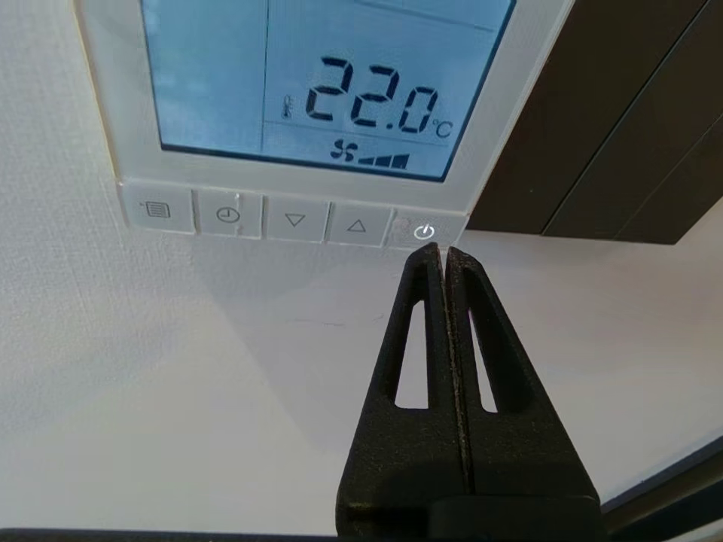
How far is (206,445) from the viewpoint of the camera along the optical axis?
26.0 cm

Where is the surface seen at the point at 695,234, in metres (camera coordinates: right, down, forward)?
(0.124, -0.014, 0.172)

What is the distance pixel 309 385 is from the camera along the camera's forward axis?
0.227m

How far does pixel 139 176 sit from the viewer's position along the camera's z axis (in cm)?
11.3

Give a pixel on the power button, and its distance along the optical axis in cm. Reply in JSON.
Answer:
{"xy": [425, 232], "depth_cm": 13.1}

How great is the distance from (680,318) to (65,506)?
13.87 inches

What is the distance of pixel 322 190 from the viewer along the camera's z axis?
0.392 ft

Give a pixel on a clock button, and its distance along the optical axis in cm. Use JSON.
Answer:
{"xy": [227, 216], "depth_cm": 12.4}

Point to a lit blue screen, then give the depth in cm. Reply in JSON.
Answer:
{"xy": [326, 83], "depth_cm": 9.8}

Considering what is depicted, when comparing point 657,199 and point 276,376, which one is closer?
point 657,199

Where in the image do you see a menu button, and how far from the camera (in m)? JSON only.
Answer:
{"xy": [155, 209], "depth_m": 0.121}

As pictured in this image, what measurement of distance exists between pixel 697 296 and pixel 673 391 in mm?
115

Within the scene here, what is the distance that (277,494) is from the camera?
337mm

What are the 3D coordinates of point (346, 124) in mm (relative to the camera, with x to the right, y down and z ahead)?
(-3, -31, 106)

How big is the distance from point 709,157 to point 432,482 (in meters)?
0.120

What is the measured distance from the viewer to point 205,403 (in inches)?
8.94

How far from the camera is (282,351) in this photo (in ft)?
0.663

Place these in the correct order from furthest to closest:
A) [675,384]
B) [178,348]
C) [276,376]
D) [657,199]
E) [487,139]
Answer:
[675,384] → [276,376] → [178,348] → [657,199] → [487,139]

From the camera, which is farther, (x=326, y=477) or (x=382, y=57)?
(x=326, y=477)

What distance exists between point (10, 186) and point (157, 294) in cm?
5.2

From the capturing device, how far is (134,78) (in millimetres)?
95
